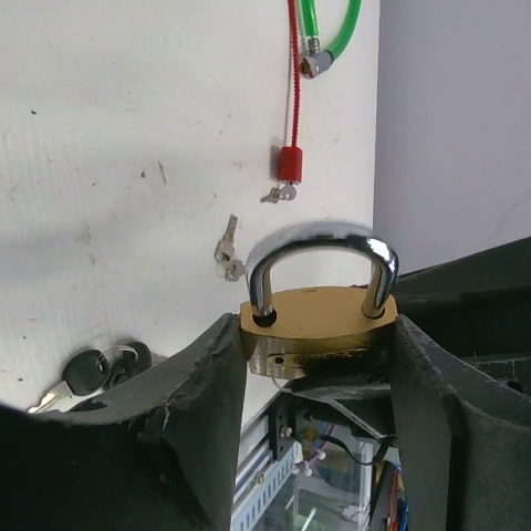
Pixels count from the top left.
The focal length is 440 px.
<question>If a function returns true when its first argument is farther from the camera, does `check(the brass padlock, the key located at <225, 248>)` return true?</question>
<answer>No.</answer>
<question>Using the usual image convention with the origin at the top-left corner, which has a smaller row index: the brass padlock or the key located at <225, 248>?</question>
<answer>The key.</answer>
